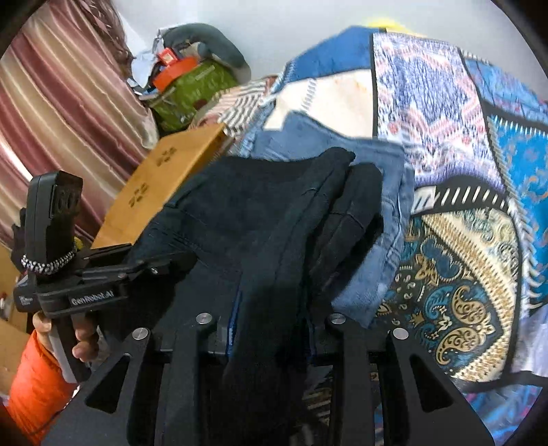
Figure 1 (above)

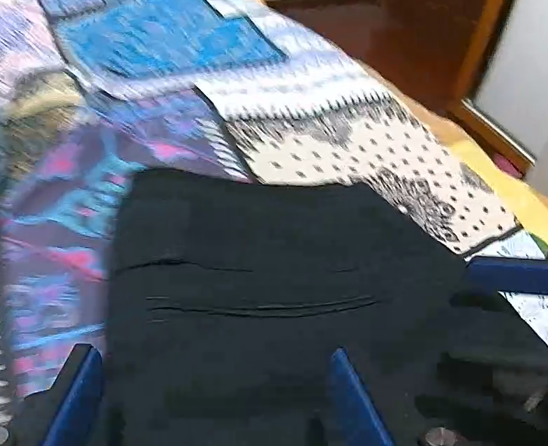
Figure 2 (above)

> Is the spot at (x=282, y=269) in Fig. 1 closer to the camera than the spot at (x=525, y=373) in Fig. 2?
yes
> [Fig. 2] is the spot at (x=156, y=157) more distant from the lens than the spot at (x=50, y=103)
no
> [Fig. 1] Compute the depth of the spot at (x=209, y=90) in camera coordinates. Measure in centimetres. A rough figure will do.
105 centimeters
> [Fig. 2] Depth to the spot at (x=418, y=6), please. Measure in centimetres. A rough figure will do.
198 centimeters
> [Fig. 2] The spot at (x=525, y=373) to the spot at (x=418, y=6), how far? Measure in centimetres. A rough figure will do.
232 centimeters
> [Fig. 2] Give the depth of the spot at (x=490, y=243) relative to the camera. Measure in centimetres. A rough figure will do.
34 centimeters
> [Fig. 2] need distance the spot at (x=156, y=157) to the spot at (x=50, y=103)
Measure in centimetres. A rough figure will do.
16 centimeters
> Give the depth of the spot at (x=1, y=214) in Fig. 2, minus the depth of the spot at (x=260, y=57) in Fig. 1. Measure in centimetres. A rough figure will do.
-75 centimeters
